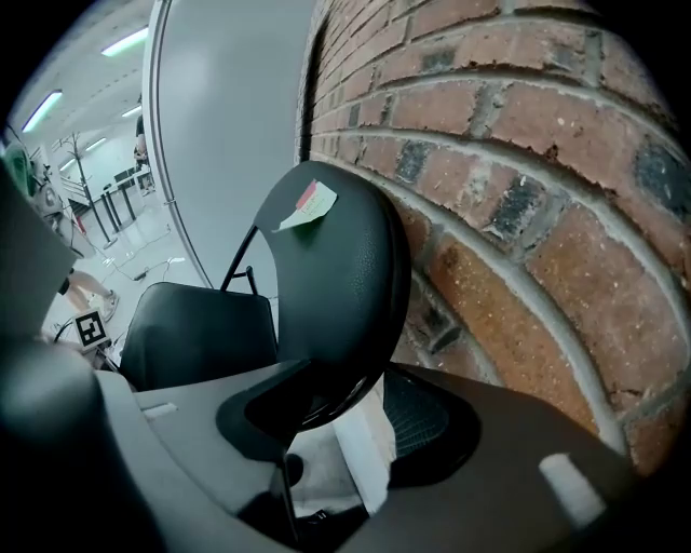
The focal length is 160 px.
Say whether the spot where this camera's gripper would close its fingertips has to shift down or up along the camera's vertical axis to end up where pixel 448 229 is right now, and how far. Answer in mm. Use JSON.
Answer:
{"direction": "up", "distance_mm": 92}

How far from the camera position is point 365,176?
8.27 inches

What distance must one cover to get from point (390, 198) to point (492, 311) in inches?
5.89

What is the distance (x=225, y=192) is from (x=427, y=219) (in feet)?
2.278

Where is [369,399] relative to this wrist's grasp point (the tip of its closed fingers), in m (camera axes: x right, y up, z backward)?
(0.060, -0.209, -0.204)

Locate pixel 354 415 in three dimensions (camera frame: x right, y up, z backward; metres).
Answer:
(0.026, -0.394, -0.395)

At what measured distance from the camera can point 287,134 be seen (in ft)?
1.434

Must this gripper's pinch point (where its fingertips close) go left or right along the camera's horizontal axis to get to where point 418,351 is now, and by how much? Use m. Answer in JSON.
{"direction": "right", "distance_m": 0.085}

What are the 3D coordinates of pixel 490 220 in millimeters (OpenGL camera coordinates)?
(90, 37, -78)

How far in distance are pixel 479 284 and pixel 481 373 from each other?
0.222ft

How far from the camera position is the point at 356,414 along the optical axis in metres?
0.384

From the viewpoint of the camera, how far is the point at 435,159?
10.5 cm

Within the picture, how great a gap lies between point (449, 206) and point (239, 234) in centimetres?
76.6

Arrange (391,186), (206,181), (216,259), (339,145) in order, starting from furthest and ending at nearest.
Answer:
(216,259) → (206,181) → (339,145) → (391,186)

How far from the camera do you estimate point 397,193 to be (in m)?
0.157

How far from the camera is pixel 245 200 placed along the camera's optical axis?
542 millimetres

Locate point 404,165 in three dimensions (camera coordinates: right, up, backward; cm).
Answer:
(5.9, 11.5, -13.9)

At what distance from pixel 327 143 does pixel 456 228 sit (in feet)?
1.319

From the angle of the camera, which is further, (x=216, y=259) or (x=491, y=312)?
(x=216, y=259)

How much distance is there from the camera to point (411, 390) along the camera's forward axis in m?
0.065

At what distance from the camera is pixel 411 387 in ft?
0.214

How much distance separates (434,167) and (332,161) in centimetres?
30.1

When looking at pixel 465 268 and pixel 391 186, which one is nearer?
pixel 465 268

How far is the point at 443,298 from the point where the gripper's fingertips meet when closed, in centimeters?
9.8

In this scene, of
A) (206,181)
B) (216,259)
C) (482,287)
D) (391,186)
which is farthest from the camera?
(216,259)

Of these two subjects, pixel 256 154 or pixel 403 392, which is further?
pixel 256 154

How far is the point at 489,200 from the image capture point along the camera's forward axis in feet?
0.248
